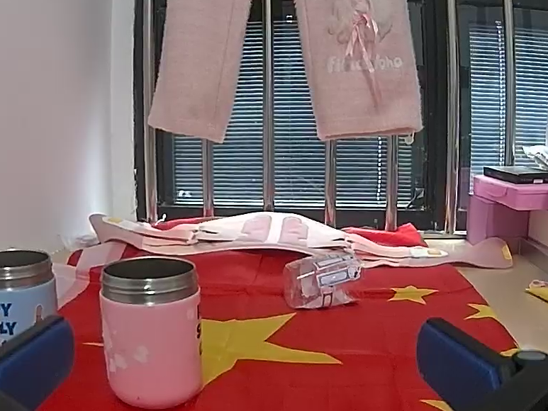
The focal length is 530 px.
<question>What's the pink cup at [152, 334]'s width? Answer in cm.</question>
<answer>Roughly 8.1 centimetres</answer>
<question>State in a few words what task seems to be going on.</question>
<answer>Possibly picking up a cup.</answer>
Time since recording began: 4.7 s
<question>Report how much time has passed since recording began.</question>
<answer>4.7 seconds have passed since recording began.</answer>
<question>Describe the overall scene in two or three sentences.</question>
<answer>A red cloth with yellow stars is spread over a surface in front of a barred window with blinds behind it. A pink cup, a light blue cup with dark lettering, a clear plastic container and a pale pink and white strap-like item rest on or around it. Pink fabric garment legs hang in front of the window, and dark blue gripper fingers show at the lower edges.</answer>
